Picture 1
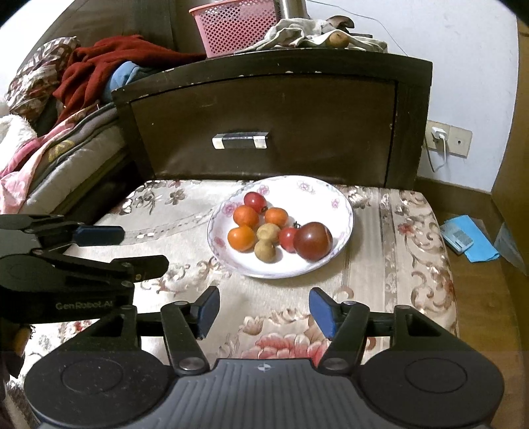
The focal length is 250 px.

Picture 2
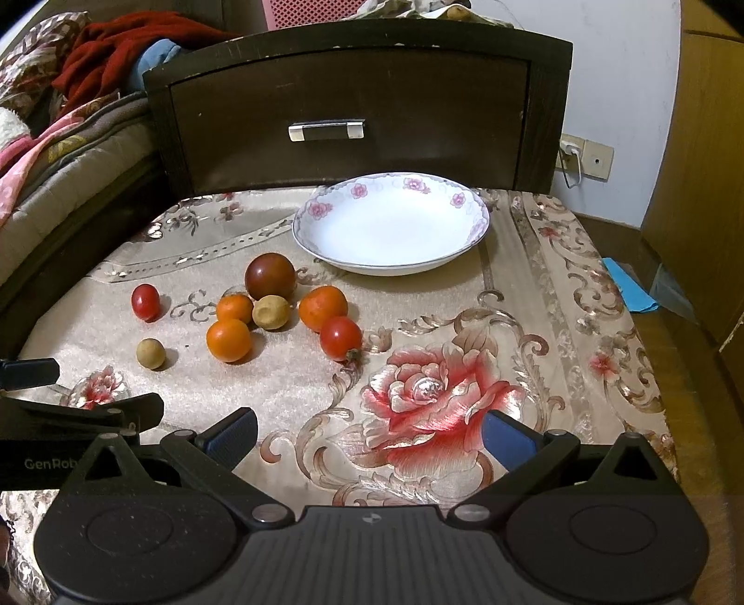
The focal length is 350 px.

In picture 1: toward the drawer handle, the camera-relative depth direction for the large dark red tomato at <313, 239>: farther
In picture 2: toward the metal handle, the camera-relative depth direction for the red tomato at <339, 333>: farther
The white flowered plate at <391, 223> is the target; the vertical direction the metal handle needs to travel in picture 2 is down.
